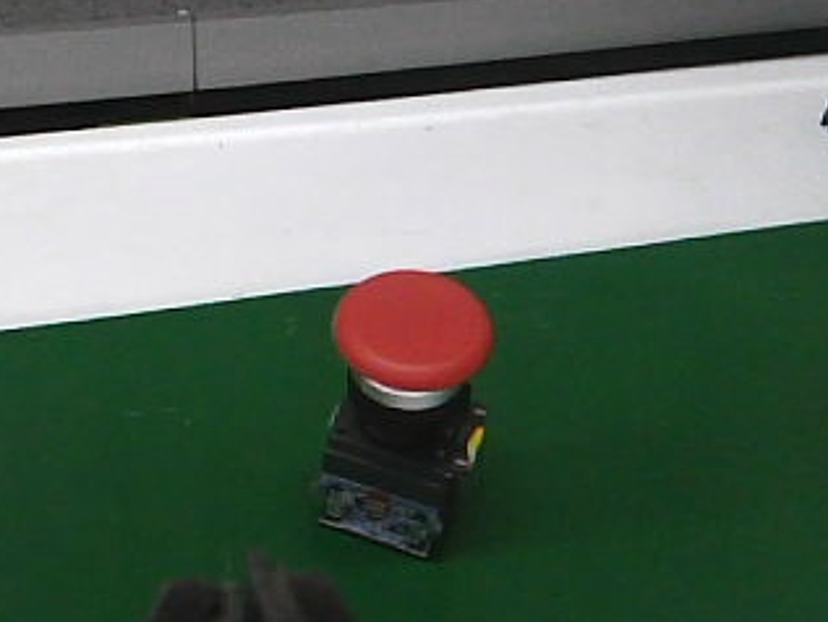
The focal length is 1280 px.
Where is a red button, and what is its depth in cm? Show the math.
Position in the image: (411, 327)
Edge pixels: (335, 330), (492, 330)
Size in pixels = 492 - 335 = 157 px
Physical size ≈ 3.6 cm
Distance = focal length · physical size / size in pixels = 1280 · 3.6 / 157 = 29.4 cm
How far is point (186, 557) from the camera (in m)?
0.349
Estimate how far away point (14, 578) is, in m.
0.345
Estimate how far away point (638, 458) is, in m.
0.370
